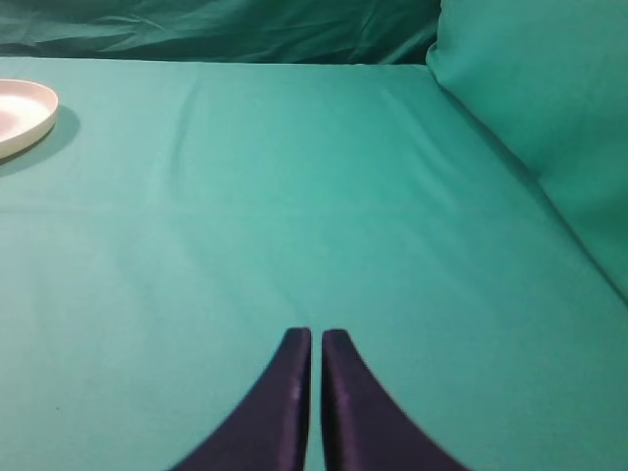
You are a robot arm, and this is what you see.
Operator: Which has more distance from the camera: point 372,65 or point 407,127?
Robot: point 372,65
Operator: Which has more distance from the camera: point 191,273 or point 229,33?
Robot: point 229,33
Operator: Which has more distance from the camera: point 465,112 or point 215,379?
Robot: point 465,112
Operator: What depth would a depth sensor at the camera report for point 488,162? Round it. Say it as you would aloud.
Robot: forty-six centimetres
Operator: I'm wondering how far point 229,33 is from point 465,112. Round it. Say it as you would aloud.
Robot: thirty-four centimetres
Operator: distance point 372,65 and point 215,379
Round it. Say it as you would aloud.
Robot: fifty-one centimetres
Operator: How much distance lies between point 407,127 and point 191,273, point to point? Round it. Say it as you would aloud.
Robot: twenty-nine centimetres
